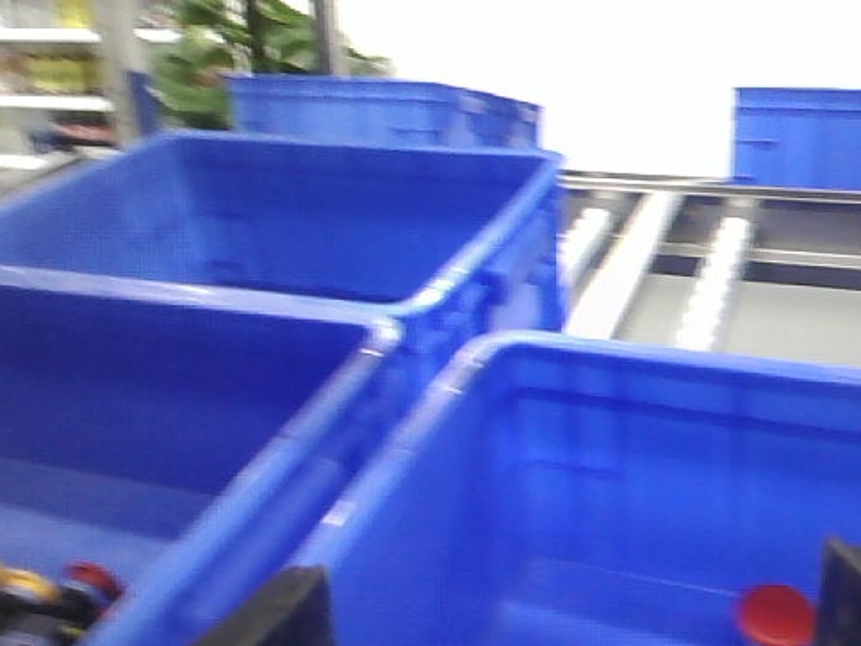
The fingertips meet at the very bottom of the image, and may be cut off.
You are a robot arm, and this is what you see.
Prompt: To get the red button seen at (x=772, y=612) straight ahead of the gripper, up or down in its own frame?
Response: down

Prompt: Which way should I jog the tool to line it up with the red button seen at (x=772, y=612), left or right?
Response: right

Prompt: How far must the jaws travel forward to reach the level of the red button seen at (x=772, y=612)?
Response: 26.0 centimetres

